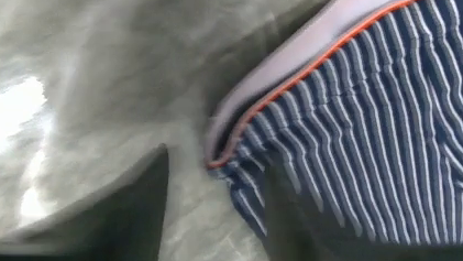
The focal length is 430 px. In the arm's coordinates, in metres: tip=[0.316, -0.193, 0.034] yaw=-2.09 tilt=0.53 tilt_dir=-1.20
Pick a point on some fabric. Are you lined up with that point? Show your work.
Fabric: at (436, 129)
Going straight down, the gripper lands at: (197, 125)
Offset right in the picture ≈ 0.117 m
Offset up in the picture ≈ -0.021 m
Picture right, in the arm's axes = (cos(yaw), sin(yaw)) = (cos(-2.09), sin(-2.09)) = (-0.496, -0.868)
Picture up, in the arm's axes = (-sin(yaw), cos(yaw)) = (0.868, -0.496)
Move = offset right · picture right + offset up · picture up = 0.117 · (-0.496, -0.868) + (-0.021) · (0.868, -0.496) = (-0.076, -0.091) m
Goal = tip + move = (0.316, -0.193) + (-0.076, -0.091) = (0.240, -0.284) m
Distance to move = √((-0.076)² + (-0.091)²) = 0.119 m
Lined up (within 0.02 m)? 0.119 ≥ 0.02, so no
